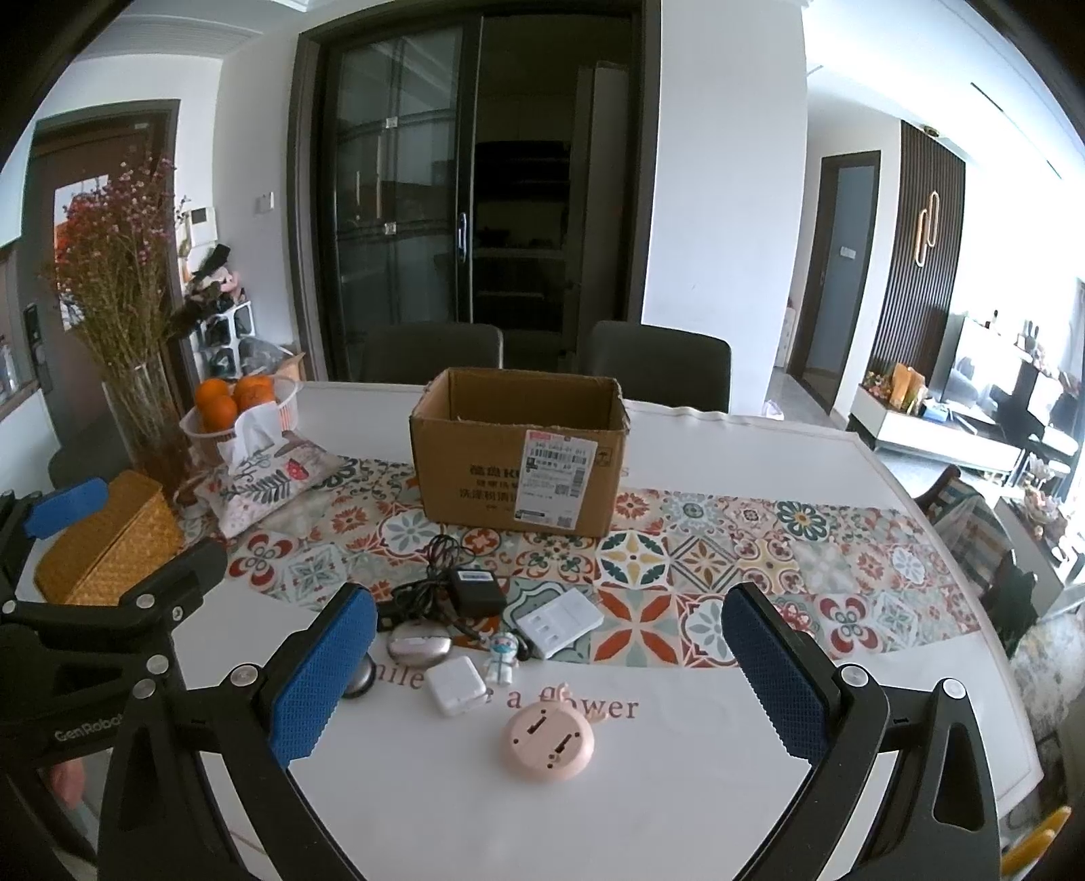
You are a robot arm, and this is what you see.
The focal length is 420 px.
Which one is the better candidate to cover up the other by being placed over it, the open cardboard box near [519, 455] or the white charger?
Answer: The open cardboard box.
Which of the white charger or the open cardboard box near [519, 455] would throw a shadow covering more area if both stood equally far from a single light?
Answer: The open cardboard box.
